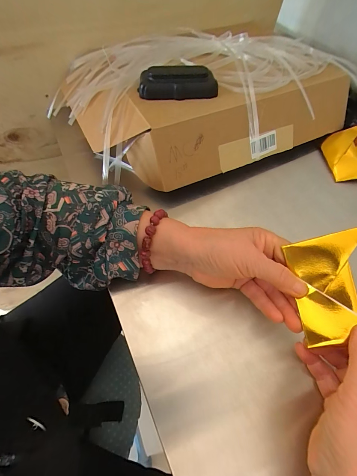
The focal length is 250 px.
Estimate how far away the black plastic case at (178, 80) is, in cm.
36.3
